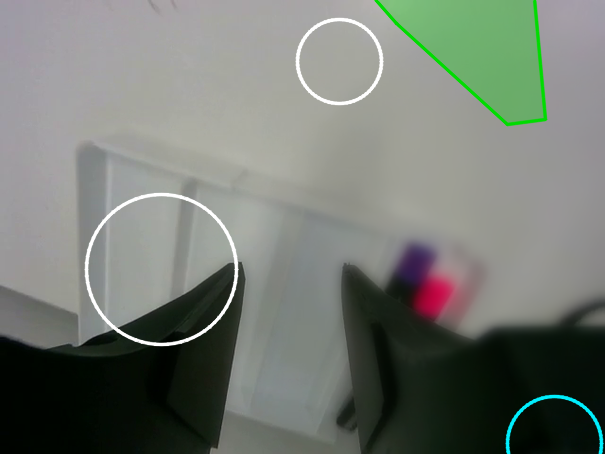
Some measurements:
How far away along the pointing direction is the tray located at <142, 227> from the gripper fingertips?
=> 15.7 centimeters.
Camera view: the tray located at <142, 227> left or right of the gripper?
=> Left.
